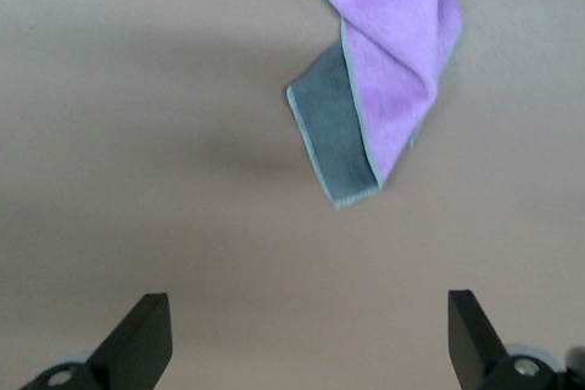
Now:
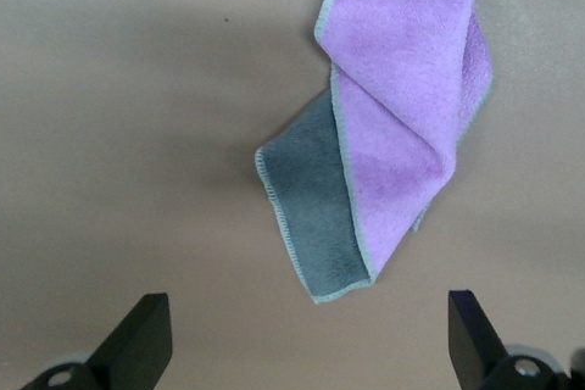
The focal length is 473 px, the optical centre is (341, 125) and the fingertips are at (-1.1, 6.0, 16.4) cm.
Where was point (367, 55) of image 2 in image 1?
[366, 7]
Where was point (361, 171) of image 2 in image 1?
[367, 99]
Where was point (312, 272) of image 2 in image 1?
[333, 182]
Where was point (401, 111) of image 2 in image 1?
[393, 47]
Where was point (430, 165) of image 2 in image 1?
[418, 90]
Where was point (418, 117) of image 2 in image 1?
[406, 51]
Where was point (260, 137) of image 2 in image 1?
[289, 79]
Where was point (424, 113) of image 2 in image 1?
[410, 48]
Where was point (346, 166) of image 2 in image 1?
[355, 96]
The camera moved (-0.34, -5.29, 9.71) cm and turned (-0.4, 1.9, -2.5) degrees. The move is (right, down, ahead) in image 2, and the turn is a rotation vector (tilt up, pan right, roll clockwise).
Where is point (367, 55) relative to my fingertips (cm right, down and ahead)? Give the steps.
In image 1: (366, 7)
Lens distortion: small
Corrected for the turn = (366, 7) rotated by (0.4, -1.9, 2.5) degrees = (356, 5)
Disparity in y = 5 - 55 = -50 px
Pixels from centre = 5 - 125 = -120 px
Depth = (focal length * move down - pixels from centre * move ahead) / disparity = (473 * (-5.29) - (-120) * 9.71) / (-50) = (-2502.17 - (-1165.2)) / (-50) = -1336.97 / (-50) = 26.7 cm
Right of the camera = (x - centre x) * depth / focal length = (367 - 341) * 26.7 / 473 = 1.5 cm
Down from the camera = (y - centre y) * depth / focal length = (55 - 125) * 26.7 / 473 = -4.0 cm
Offset = (right, down, depth) - fingertips = (1.5, -4.0, 26.7) - (-1.1, 6.0, 16.4) = (2.6, -10.0, 10.3) cm
Between the fingers? no
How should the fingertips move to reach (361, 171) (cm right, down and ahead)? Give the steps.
In image 1: (367, 99)
Lens distortion: small
Corrected for the turn = (367, 99) rotated by (0.4, -1.9, 2.5) degrees = (352, 97)
Disparity in y = 97 - 171 = -74 px
Pixels from centre = 97 - 125 = -28 px
Depth = (focal length * move down - pixels from centre * move ahead) / disparity = (473 * (-5.29) - (-28) * 9.71) / (-74) = (-2502.17 - (-271.88)) / (-74) = -2230.29 / (-74) = 30.1 cm
Right of the camera = (x - centre x) * depth / focal length = (361 - 341) * 30.1 / 473 = 1.3 cm
Down from the camera = (y - centre y) * depth / focal length = (171 - 125) * 30.1 / 473 = 2.9 cm
Offset = (right, down, depth) - fingertips = (1.3, 2.9, 30.1) - (-1.1, 6.0, 16.4) = (2.4, -3.1, 13.7) cm
Between the fingers? no
